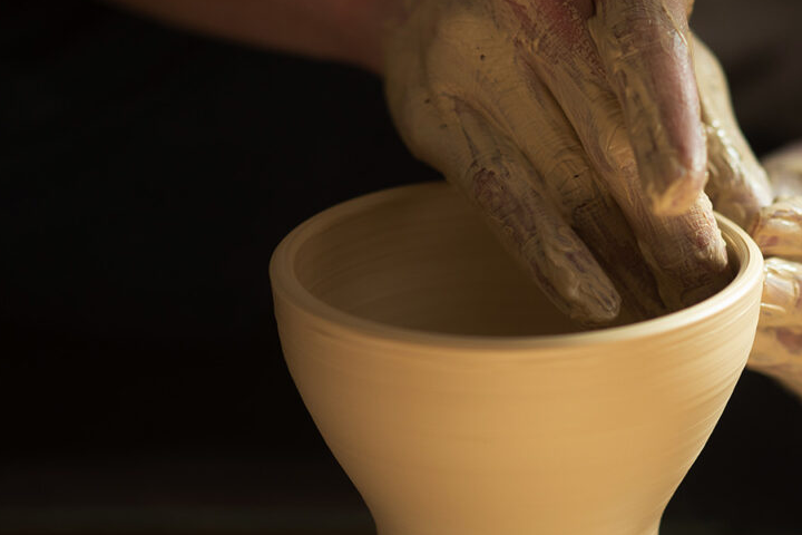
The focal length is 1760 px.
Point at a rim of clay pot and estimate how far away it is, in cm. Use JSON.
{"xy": [441, 339], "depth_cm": 45.2}
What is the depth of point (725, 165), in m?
0.556
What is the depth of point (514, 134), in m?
0.539
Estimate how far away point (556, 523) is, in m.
0.482
